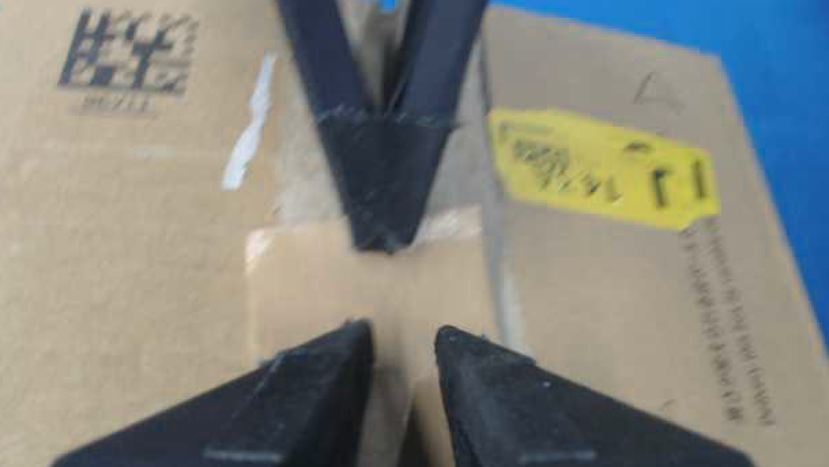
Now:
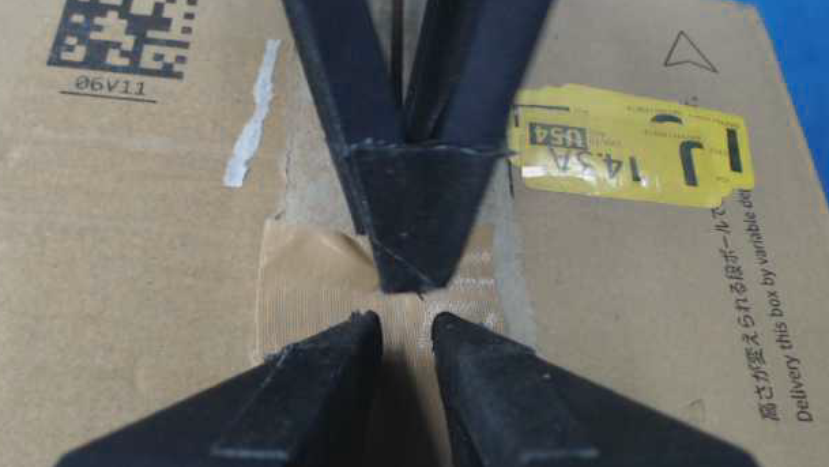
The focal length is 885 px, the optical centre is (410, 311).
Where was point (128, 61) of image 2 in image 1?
[133, 81]
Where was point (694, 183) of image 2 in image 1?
[665, 206]
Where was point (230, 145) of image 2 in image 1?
[229, 150]
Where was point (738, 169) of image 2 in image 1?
[704, 197]
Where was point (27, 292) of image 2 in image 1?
[36, 283]
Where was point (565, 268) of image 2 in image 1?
[547, 278]
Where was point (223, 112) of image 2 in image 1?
[226, 125]
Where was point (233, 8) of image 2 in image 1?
[235, 33]
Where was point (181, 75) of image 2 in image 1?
[183, 91]
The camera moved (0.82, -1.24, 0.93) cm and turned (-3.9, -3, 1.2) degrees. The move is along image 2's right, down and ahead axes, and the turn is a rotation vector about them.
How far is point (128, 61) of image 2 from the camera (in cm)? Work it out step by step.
Match in image 1: (133, 81)
Lens distortion: small
Without the rotation = (133, 81) rotated by (3.9, 3, -1.2) degrees = (173, 25)
Shift in x = 173 - 128 = 45 px
Pixels from centre = 173 - 410 = -237 px
Depth = (focal length * move right - pixels from centre * move ahead) / shift = (885 * 0.82 - (-237) * 0.93) / 45 = (725.7 - (-220.41)) / 45 = 946.11 / 45 = 21.0 cm
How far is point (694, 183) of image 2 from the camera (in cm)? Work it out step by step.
Match in image 1: (665, 206)
Lens distortion: small
Without the rotation = (665, 206) rotated by (3.9, 3, -1.2) degrees = (716, 136)
Shift in y = 136 - 183 = -47 px
Pixels from centre = 136 - 311 = -175 px
Depth = (focal length * move down - pixels from centre * move ahead) / shift = (885 * (-1.24) - (-175) * 0.93) / (-47) = (-1097.4 - (-162.75)) / (-47) = -934.65 / (-47) = 19.9 cm
